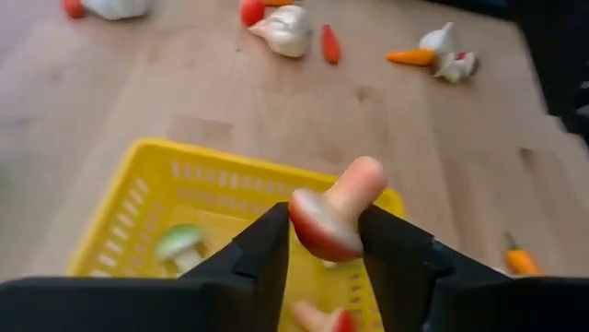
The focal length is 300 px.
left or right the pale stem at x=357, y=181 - right
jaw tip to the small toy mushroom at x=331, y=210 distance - 1.4 centimeters
